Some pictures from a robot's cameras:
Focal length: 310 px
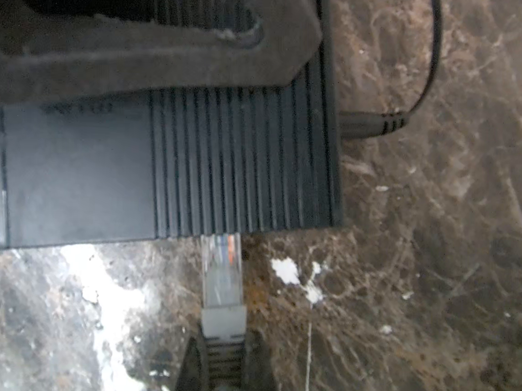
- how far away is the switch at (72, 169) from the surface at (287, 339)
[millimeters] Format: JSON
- {"result_mm": 87}
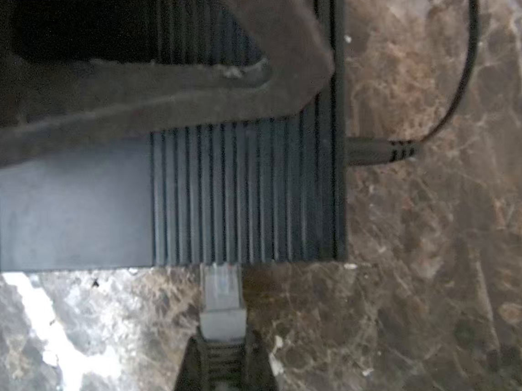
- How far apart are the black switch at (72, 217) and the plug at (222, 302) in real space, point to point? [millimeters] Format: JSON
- {"result_mm": 47}
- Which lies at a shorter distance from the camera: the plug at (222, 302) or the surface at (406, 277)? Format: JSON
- {"result": "plug at (222, 302)"}
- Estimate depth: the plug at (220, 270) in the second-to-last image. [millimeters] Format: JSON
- {"result_mm": 94}
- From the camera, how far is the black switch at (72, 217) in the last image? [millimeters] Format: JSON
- {"result_mm": 67}
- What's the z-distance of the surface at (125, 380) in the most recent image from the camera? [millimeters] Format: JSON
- {"result_mm": 106}
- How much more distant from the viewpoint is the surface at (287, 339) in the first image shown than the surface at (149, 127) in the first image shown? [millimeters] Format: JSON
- {"result_mm": 41}
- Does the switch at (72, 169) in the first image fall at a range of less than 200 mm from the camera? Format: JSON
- {"result": true}
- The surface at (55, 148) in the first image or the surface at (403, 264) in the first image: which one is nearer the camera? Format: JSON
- {"result": "surface at (55, 148) in the first image"}
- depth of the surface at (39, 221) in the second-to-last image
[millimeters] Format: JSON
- {"result_mm": 68}
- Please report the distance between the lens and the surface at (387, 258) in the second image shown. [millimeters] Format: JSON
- {"result_mm": 117}
